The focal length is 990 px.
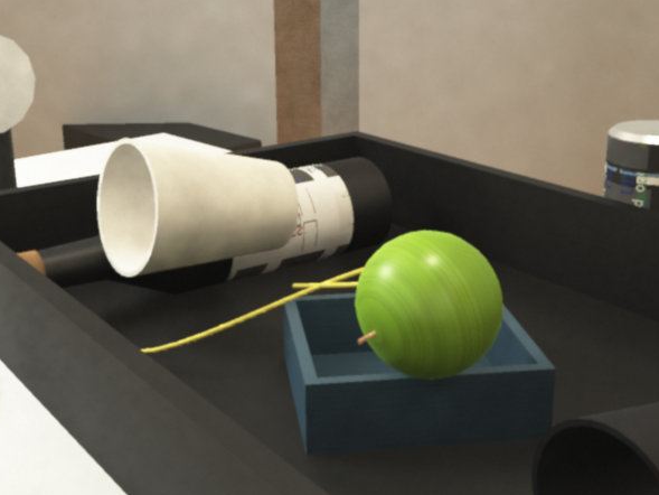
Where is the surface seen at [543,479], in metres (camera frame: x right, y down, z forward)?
(0.093, 0.101, 0.436)

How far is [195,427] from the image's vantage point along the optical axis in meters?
0.407

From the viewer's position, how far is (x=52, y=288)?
55.4 cm

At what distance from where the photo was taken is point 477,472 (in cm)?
50.6

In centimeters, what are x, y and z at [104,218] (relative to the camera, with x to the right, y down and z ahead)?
(-15.4, -1.9, 67.3)

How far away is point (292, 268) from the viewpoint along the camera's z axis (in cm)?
79.6

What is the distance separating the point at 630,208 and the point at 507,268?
0.417 ft

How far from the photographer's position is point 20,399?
58.9cm

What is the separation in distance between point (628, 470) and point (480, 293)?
10.4 centimetres

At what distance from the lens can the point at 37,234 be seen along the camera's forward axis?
768 millimetres

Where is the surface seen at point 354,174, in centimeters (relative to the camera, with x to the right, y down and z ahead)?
(2.0, -5.9, 79.7)

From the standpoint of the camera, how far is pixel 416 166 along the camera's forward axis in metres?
0.863

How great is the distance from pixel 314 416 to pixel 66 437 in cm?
14.3

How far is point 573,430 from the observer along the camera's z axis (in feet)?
1.394

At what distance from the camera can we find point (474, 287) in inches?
18.86

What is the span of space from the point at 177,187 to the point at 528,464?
26.6 cm
